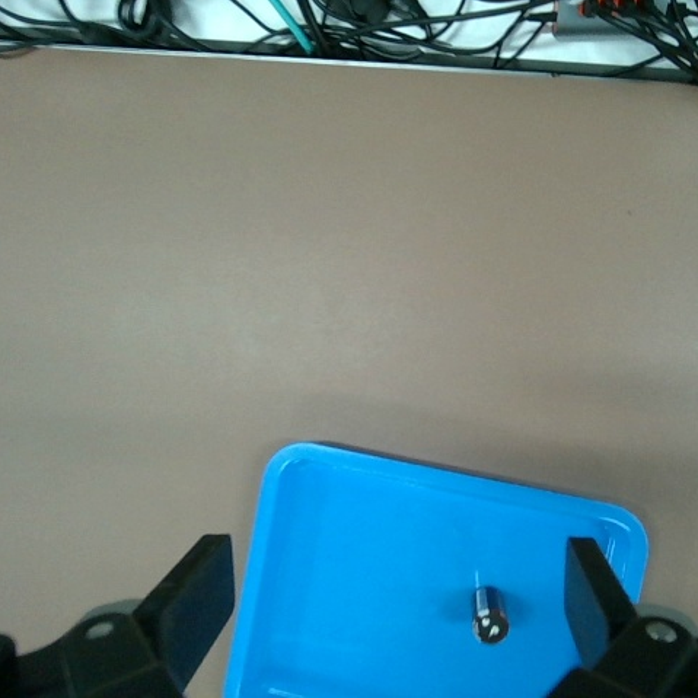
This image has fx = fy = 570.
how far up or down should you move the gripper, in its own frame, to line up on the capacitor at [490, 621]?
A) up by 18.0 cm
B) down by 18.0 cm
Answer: B
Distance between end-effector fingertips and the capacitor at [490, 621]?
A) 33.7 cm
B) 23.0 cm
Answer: A
